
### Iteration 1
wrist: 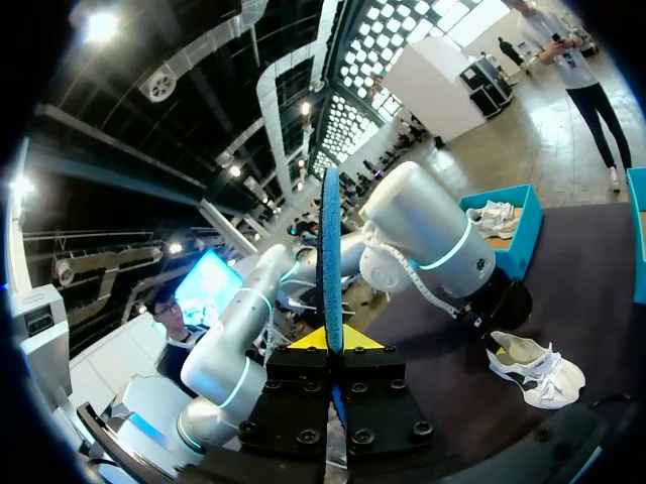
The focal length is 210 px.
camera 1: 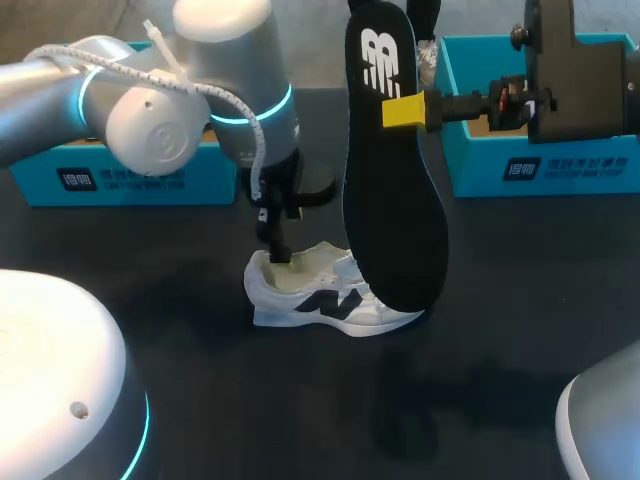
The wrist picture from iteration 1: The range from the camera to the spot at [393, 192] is 0.23 m.
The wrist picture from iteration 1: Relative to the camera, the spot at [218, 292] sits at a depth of 1.69 m.

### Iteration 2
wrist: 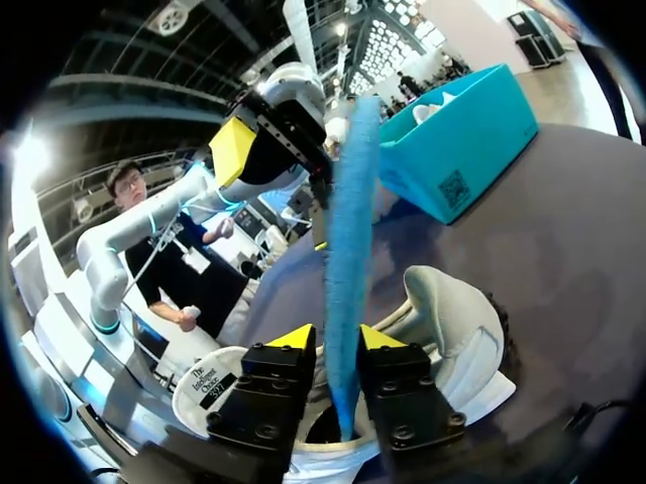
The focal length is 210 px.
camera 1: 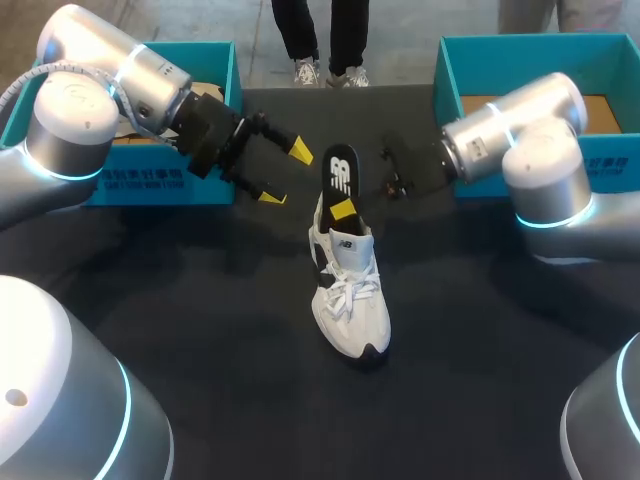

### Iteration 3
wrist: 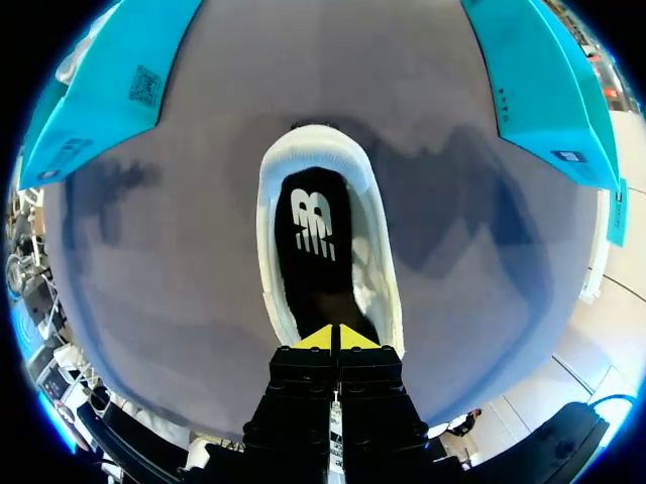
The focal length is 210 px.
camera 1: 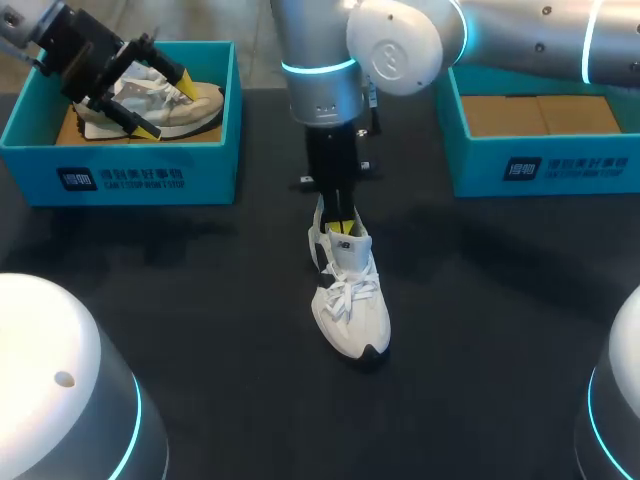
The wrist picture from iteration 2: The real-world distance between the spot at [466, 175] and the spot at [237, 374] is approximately 0.34 m.
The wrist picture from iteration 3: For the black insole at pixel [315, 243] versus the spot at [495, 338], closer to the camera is the black insole at pixel [315, 243].
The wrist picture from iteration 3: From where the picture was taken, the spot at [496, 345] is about 0.29 m away.
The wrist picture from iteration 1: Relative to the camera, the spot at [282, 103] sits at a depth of 5.36 m.
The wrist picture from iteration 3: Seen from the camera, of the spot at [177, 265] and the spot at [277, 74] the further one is the spot at [177, 265].
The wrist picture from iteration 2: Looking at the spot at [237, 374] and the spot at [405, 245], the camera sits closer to the spot at [237, 374].
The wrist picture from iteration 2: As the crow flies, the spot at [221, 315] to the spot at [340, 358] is 0.95 m.
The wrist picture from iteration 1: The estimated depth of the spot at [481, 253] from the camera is 0.23 m.
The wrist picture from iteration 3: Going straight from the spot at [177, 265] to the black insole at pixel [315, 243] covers 0.17 m.
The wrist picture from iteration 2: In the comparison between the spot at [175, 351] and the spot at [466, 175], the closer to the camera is the spot at [466, 175].
